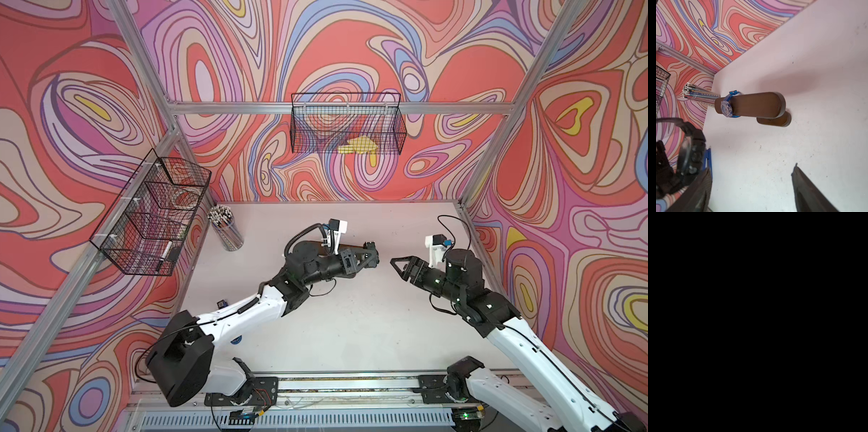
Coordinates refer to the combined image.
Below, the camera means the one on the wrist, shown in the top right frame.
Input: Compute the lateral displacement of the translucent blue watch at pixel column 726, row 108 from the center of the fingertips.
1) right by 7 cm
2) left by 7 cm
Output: 2
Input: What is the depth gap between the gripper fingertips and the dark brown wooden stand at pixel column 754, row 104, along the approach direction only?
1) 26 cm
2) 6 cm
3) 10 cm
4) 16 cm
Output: 4
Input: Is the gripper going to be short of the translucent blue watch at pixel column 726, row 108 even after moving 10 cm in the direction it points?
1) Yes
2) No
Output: 1
